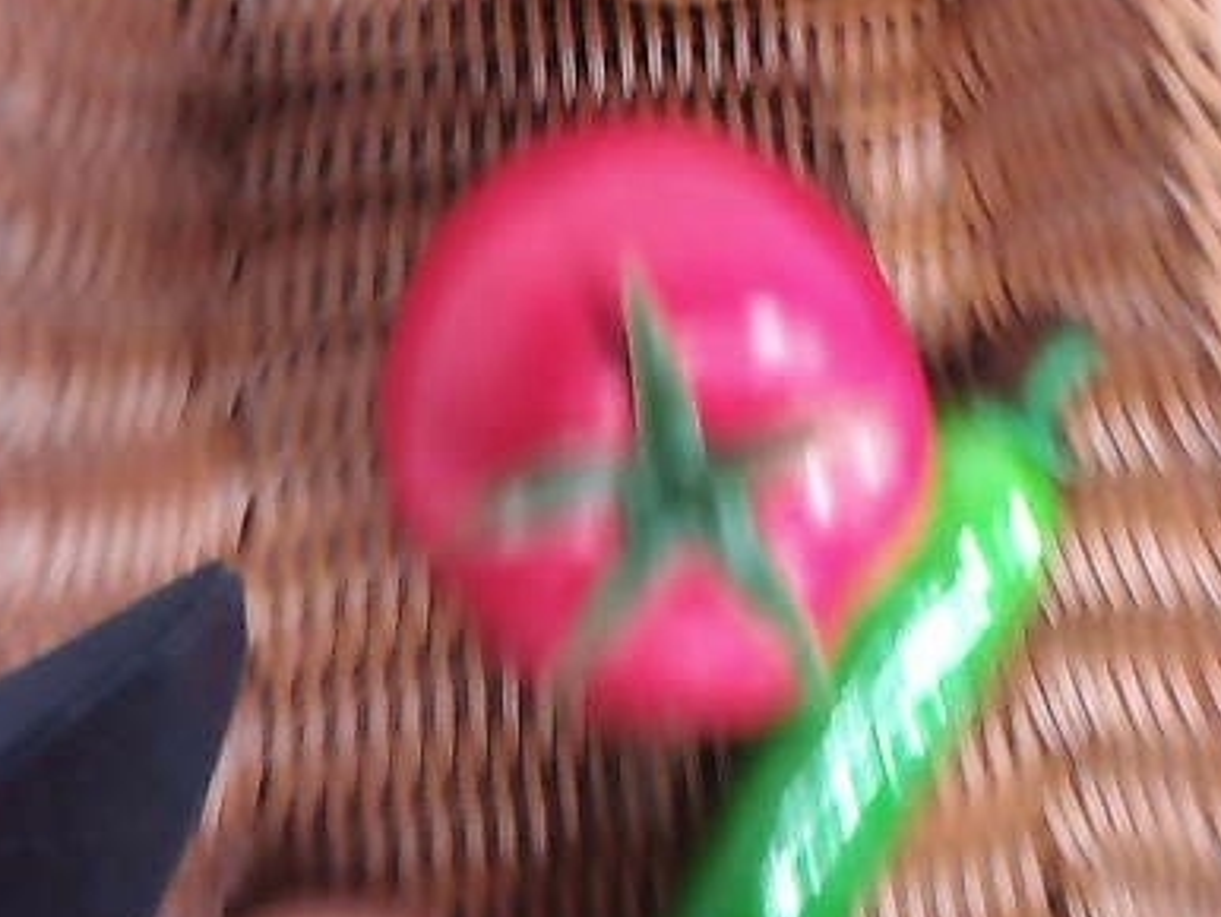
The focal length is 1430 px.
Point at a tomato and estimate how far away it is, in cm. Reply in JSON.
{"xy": [656, 422], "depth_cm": 18.0}
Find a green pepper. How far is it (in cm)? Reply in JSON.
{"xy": [817, 811], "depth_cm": 22.0}
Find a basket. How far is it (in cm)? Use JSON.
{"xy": [178, 61], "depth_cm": 24.4}
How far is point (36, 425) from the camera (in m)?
0.205
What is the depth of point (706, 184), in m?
0.187
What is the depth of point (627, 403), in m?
0.182
